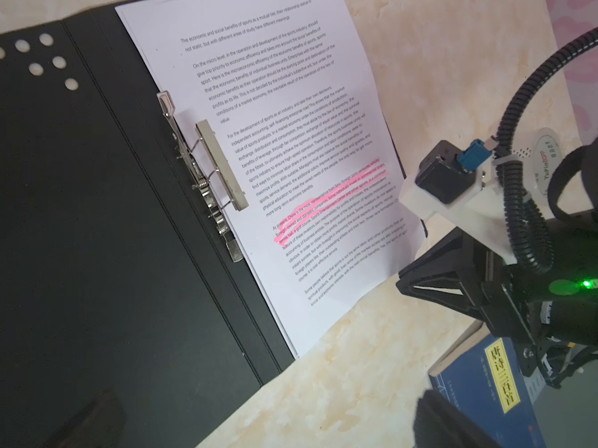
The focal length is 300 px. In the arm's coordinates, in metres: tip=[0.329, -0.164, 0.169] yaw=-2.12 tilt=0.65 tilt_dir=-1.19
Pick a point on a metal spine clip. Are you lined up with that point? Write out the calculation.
Metal spine clip: at (212, 176)
Going straight down, the gripper lands at: (181, 312)
Error right in the image ≈ 0.023 m
Error up in the image ≈ 0.102 m
Image right, in the arm's axes = (cos(yaw), sin(yaw)) = (cos(-2.12), sin(-2.12)) = (-0.522, -0.853)
Image up, in the arm's axes = (-sin(yaw), cos(yaw)) = (0.853, -0.522)
Move = error right × image right + error up × image up = 0.023 × (-0.522, -0.853) + 0.102 × (0.853, -0.522) = (0.075, -0.073) m
New position = tip + move = (0.329, -0.164) + (0.075, -0.073) = (0.404, -0.237) m
Length of the move = √(0.075² + (-0.073)²) = 0.105 m
Lined up (within 0.02 m)? 0.105 ≥ 0.02, so no
